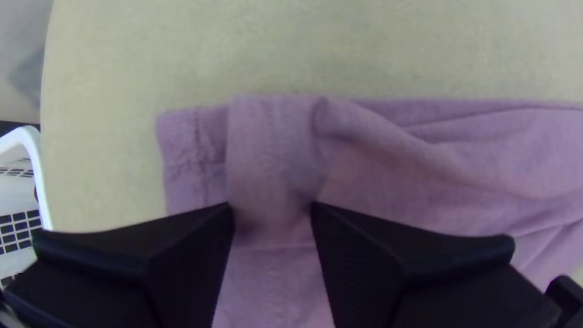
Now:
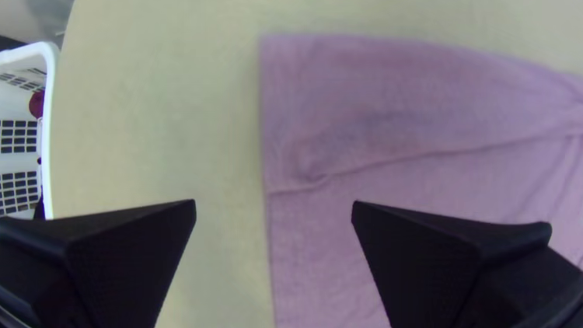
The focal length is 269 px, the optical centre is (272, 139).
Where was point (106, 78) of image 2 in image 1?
[103, 165]
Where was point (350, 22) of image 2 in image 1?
[429, 10]
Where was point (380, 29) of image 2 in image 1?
[463, 13]
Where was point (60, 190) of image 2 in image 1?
hidden
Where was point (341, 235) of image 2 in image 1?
hidden
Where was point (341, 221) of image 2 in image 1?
hidden
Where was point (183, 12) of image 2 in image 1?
[188, 45]
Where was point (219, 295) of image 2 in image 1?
out of view
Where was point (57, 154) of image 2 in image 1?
hidden
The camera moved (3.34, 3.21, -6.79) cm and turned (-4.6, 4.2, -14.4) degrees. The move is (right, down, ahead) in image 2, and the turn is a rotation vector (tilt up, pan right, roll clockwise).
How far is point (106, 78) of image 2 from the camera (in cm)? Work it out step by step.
Match in image 1: (103, 165)
Lens distortion: too large to triangulate
Estimated depth ~ 20.9 cm
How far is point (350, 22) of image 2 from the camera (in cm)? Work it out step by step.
Match in image 1: (429, 10)
Lens distortion: too large to triangulate
Estimated depth ~ 18.6 cm
